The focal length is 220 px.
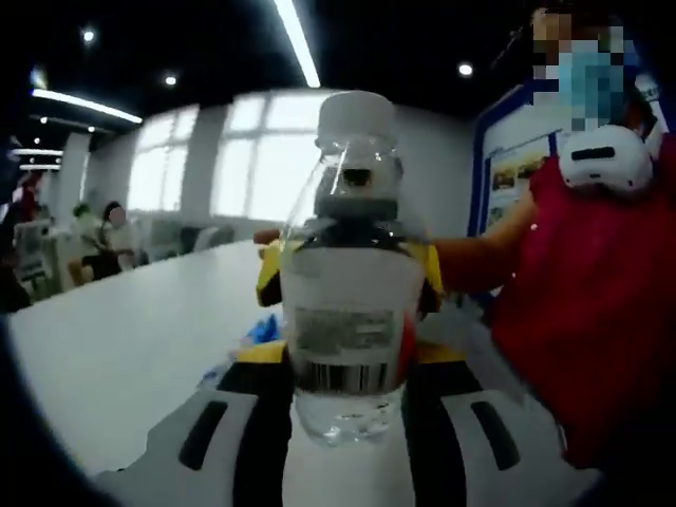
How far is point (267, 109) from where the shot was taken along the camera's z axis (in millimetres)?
2430

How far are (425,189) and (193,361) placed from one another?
100.71 inches

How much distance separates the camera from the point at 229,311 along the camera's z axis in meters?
0.63

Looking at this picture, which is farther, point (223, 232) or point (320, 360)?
point (223, 232)

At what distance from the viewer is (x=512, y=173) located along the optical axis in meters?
1.49

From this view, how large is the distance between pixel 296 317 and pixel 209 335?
55.5cm

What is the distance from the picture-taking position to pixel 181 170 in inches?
100.21

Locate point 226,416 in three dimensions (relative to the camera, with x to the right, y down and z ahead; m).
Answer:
(-0.036, 0.050, 0.045)

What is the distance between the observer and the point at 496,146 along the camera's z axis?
172.8 cm

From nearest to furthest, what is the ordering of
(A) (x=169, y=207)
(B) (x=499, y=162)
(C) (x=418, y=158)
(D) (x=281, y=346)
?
(D) (x=281, y=346)
(B) (x=499, y=162)
(C) (x=418, y=158)
(A) (x=169, y=207)

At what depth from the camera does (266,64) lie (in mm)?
2002

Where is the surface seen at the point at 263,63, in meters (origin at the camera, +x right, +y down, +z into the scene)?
(-1.056, -2.320, 1.972)

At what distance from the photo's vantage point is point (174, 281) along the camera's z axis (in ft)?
2.45

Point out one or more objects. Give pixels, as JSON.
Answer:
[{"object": "white table", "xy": [127, 349]}]

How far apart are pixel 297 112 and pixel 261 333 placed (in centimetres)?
276.7

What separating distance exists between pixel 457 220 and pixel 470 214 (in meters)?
0.18

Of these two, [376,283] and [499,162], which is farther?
[499,162]

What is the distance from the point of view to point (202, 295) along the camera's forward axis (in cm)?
69.2
